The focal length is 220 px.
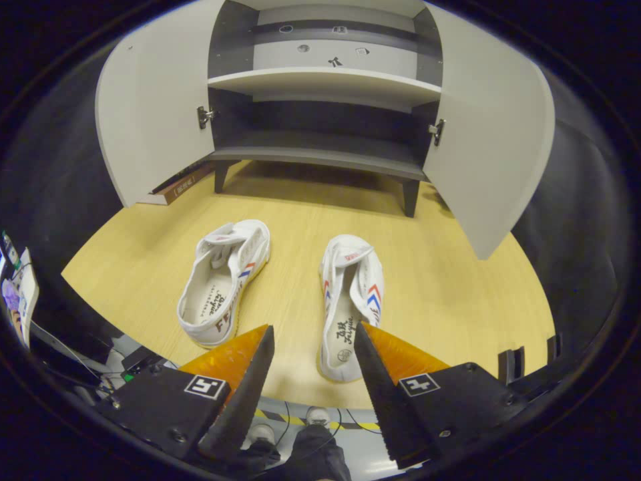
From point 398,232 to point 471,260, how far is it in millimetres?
179

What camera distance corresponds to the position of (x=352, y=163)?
0.377m

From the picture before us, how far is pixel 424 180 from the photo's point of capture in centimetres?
36.9

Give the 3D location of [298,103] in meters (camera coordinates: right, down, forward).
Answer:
(-0.058, -0.477, 0.522)

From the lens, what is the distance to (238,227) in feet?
1.059

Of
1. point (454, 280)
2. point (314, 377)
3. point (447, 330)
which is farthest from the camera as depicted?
point (454, 280)

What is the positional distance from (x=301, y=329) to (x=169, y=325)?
18.6 cm

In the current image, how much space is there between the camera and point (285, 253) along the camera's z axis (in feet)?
1.140

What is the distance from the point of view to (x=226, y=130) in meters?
0.414

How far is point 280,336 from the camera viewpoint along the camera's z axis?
23.7 centimetres

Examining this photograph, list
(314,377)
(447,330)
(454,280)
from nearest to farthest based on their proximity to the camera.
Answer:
(314,377) < (447,330) < (454,280)

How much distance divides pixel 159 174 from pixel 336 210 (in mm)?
361

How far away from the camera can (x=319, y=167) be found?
635 mm

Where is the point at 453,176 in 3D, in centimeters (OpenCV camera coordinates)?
(20.1, -11.1, 26.3)

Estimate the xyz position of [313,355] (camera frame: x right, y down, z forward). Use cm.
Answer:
(-0.6, 15.6, 22.1)

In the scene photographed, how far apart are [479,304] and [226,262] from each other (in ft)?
1.369

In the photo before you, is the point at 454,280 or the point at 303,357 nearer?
the point at 303,357

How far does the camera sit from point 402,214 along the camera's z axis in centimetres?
46.7

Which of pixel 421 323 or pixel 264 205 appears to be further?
pixel 264 205

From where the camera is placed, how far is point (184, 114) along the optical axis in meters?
0.260

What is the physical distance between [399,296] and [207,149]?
478mm

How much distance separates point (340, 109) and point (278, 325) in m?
0.644
